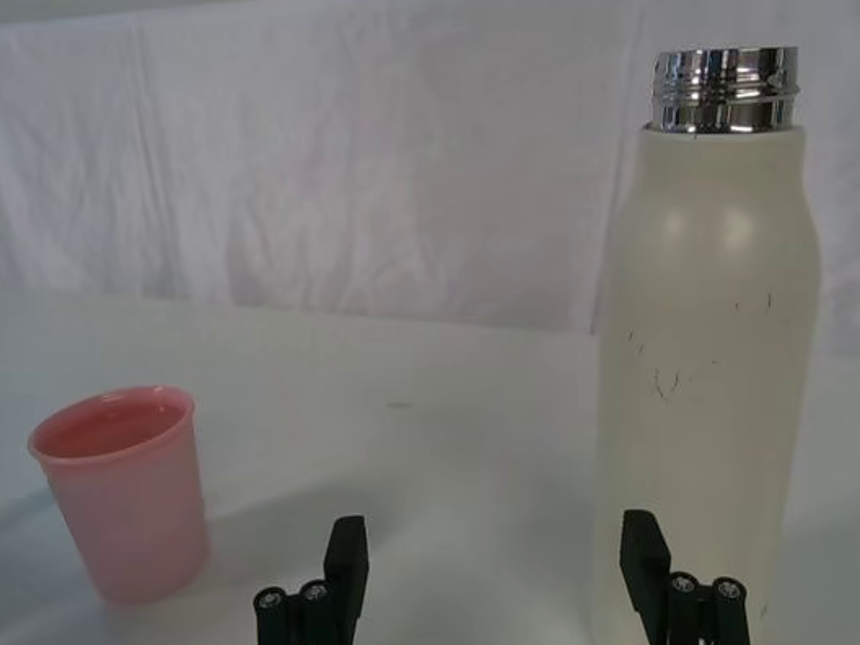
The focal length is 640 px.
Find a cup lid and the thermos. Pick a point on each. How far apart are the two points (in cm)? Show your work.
Cup lid: at (727, 92), depth ≈ 18.6 cm
Thermos: at (707, 367), depth ≈ 19.8 cm
Offset in the image plane ≈ 8.1 cm
Depth offset = 19.8 - 18.6 = 1.2 cm
Distance = sqrt(offset in the image plane^2 + depth offset^2) = sqrt(8.1^2 + 1.2^2) = 8.2 cm
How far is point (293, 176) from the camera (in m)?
0.689
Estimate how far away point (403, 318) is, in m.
0.702
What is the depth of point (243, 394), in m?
0.489
